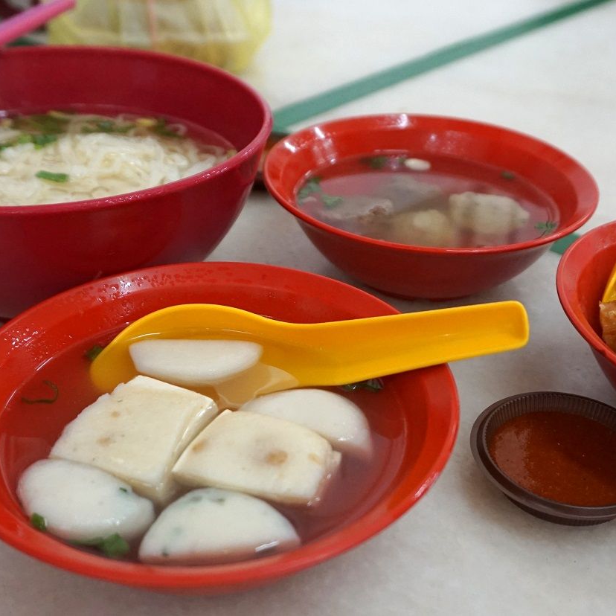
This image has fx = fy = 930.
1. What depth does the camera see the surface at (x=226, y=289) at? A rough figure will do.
0.30 metres.
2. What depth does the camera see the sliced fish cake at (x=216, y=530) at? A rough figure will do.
0.23 metres.
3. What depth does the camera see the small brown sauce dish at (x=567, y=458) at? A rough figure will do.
0.28 metres.
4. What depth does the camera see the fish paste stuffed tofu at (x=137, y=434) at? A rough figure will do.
0.25 metres.
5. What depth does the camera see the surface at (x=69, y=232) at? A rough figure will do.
0.28 metres.
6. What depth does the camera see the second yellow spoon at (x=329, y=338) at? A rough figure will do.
0.28 metres.
